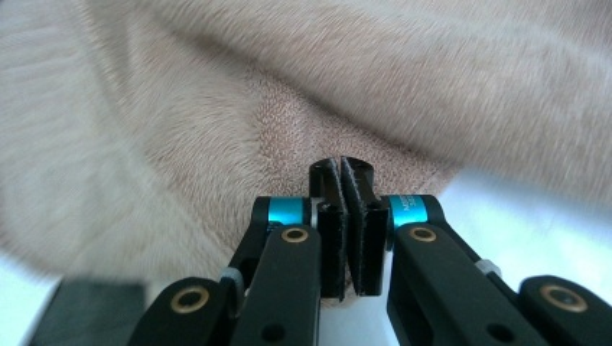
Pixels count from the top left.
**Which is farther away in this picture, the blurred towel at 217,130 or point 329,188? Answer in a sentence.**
I'd go with the blurred towel at 217,130.

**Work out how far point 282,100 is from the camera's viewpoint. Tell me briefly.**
About 14.7 cm.

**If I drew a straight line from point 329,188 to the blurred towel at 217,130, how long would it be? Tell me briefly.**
Estimated: 7.6 cm.

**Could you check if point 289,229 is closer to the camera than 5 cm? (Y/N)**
N

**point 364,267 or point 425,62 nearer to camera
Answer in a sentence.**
It's point 364,267.

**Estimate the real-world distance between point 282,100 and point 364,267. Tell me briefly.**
Around 9.1 cm, point to point.

